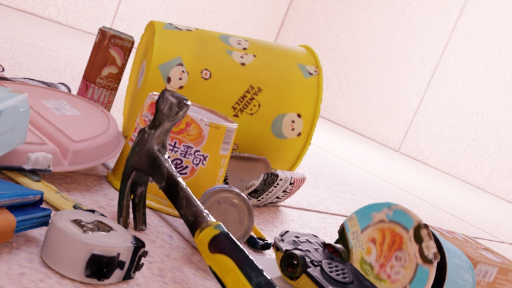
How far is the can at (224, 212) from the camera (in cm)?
58.4
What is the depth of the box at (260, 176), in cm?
82.8
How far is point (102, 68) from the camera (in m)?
0.894
